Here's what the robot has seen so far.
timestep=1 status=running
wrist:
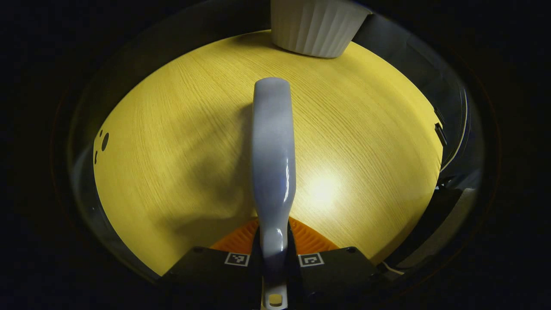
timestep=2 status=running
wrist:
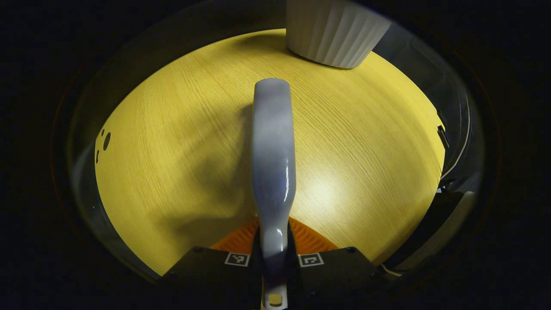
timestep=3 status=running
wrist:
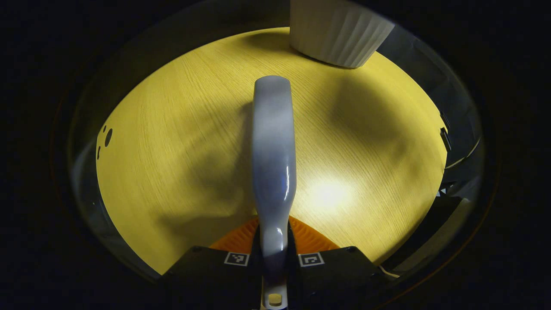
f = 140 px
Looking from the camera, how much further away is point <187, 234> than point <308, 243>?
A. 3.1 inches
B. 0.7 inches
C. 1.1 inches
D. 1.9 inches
D. 1.9 inches

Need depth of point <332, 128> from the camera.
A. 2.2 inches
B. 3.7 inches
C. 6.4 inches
C. 6.4 inches

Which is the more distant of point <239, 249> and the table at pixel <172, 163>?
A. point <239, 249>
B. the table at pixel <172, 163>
B. the table at pixel <172, 163>

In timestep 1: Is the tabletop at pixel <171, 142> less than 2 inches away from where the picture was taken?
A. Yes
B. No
B. No

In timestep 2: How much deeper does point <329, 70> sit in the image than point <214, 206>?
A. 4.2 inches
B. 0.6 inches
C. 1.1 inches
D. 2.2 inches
D. 2.2 inches

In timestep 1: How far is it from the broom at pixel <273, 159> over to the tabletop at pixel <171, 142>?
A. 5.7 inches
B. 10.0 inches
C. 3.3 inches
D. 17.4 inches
A. 5.7 inches

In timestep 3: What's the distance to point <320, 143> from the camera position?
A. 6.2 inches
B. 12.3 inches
A. 6.2 inches

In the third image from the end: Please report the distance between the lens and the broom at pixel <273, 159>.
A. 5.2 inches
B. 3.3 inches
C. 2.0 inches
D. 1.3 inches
B. 3.3 inches

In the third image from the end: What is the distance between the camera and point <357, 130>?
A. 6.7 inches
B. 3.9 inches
A. 6.7 inches

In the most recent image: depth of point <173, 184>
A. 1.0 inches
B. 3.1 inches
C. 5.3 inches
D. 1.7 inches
C. 5.3 inches

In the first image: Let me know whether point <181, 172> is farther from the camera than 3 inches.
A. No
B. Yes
B. Yes

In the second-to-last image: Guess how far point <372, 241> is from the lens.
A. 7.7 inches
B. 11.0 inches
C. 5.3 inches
C. 5.3 inches

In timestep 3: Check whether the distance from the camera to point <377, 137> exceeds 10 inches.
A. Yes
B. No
B. No

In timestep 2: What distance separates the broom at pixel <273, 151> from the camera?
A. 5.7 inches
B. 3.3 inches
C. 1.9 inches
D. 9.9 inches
B. 3.3 inches

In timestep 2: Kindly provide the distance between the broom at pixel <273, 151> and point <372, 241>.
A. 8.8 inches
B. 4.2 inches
A. 8.8 inches

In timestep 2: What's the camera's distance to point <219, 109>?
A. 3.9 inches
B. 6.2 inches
B. 6.2 inches

